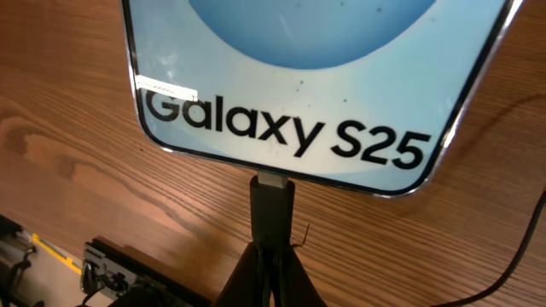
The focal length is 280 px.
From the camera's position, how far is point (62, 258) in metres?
1.691

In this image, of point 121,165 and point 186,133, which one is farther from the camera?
point 121,165

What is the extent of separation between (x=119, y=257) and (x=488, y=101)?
535 mm

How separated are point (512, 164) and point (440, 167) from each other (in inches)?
2.41

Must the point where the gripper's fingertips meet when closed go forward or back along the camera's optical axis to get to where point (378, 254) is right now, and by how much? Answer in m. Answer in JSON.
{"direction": "forward", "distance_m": 0.225}

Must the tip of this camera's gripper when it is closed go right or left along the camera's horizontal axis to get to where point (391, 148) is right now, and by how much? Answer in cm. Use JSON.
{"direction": "right", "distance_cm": 2.6}

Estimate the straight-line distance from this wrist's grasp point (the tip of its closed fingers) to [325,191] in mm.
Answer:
245

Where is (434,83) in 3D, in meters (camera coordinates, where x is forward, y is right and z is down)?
(0.052, 0.031, -0.013)

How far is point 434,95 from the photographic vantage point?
0.053 m

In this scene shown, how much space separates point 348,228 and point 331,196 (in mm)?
43

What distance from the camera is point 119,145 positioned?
0.425 metres

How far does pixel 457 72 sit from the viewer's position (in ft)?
0.164

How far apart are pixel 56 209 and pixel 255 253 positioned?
56.8 cm

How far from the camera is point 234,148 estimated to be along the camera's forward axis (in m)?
0.067

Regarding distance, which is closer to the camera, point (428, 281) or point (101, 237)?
point (428, 281)

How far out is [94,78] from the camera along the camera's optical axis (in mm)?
423

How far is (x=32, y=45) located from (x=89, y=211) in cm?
29.2

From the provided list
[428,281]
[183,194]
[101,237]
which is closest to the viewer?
[428,281]

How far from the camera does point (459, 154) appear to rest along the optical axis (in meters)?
0.280

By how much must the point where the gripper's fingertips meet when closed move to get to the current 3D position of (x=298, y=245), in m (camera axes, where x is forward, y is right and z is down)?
(0.256, 0.035, 0.082)

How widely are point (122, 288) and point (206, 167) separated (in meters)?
0.239

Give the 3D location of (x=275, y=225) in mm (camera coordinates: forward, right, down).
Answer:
(87, 2, 23)

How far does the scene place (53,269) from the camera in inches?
68.26

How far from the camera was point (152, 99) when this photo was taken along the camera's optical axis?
6.5cm

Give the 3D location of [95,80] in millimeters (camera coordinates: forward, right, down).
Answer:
(423, -270, -111)

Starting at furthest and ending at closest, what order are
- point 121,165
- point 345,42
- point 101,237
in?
point 101,237, point 121,165, point 345,42

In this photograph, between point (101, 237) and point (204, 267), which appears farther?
point (101, 237)
